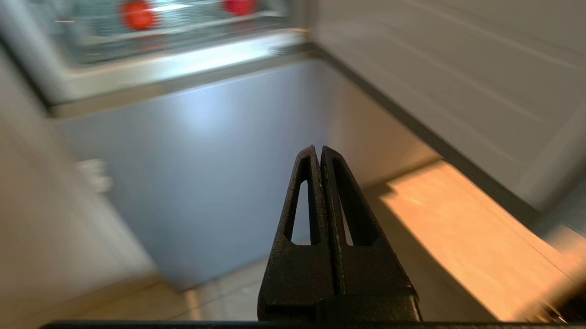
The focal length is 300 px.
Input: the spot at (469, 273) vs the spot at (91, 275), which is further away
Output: The spot at (469, 273).
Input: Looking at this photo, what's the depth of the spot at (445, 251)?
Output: About 116 cm.
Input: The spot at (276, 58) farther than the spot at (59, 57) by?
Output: About 16 cm.
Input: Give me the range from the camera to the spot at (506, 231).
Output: About 121 cm.
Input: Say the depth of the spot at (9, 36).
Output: About 49 cm.
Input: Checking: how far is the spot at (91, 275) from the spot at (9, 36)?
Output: About 74 cm.
